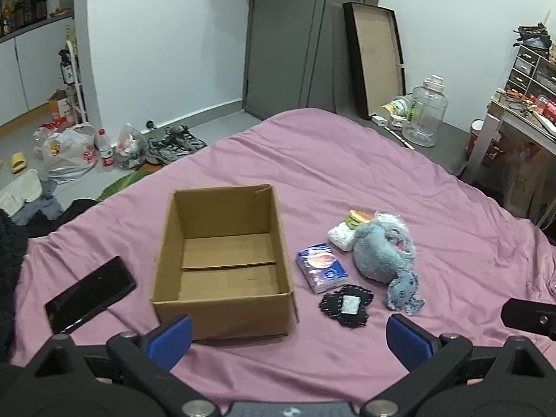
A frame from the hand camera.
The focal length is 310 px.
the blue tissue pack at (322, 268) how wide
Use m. Approximately 0.054m.
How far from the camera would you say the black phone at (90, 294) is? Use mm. Estimated at 396mm.
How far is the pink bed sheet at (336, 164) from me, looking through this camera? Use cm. That's 66.4cm.
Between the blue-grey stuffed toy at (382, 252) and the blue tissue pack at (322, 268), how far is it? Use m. My estimate is 0.086m.
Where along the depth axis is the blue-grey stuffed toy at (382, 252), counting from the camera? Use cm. About 41.7cm from the camera.
